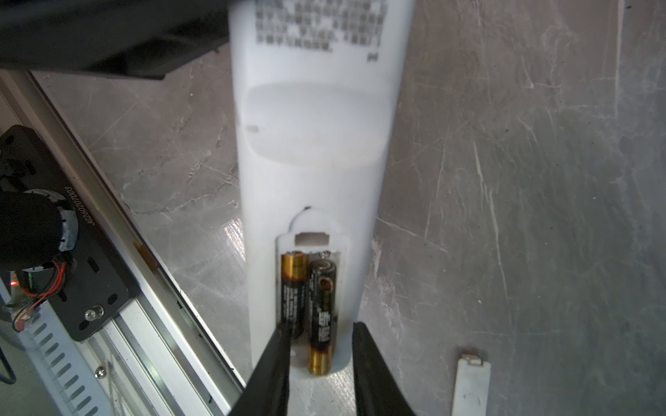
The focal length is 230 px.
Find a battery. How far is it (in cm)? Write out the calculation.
Location: (322, 269)
Edges: (319, 375), (323, 259)
Size in pixels = √((323 - 319)² + (375 - 259)²) = 116 px
Physical size ≈ 4.6 cm
Depth = focal length · physical size / size in pixels = 230 · 4.6 / 116 = 9.1 cm
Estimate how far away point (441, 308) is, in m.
0.196
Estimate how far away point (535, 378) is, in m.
0.188
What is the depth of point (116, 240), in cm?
22.5
